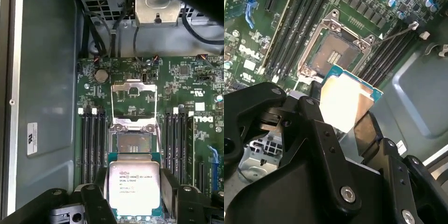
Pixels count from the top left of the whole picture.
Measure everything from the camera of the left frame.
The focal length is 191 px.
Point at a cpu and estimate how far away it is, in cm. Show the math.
Location: (134, 188)
Endpoints: (132, 153), (134, 217)
Size in the image = sqrt((134 - 132)^2 + (217 - 153)^2) = 64 px
True size ≈ 5.0 cm
Distance from the camera = focal length * true size / size in the image = 191 * 5.0 / 64 = 14.9 cm
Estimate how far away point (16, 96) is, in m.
0.145
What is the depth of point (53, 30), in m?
0.211
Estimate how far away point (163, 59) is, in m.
0.282
